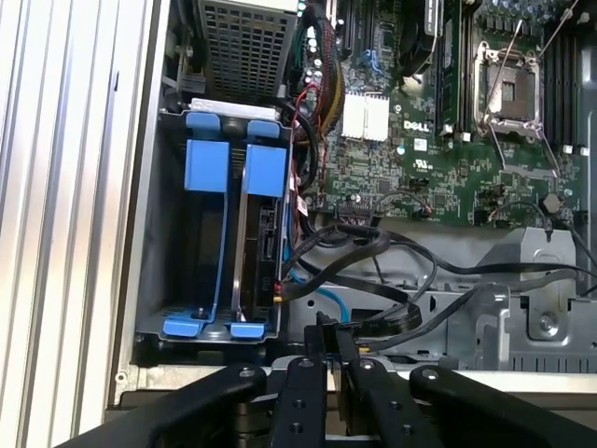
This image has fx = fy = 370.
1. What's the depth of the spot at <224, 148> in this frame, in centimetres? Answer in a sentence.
The z-distance from the camera to the spot at <224, 148> is 19.0 cm.
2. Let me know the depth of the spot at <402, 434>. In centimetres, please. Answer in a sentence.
The camera sees the spot at <402, 434> at a depth of 7.5 cm.
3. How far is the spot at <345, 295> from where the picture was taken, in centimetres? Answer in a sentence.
The distance between the lens and the spot at <345, 295> is 25.5 cm.
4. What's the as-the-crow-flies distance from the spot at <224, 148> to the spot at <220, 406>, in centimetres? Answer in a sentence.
The spot at <224, 148> and the spot at <220, 406> sit about 13.1 cm from each other.
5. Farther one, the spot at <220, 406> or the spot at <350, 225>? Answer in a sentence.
Between the spot at <350, 225> and the spot at <220, 406>, the one that lies farther from the camera is the spot at <350, 225>.
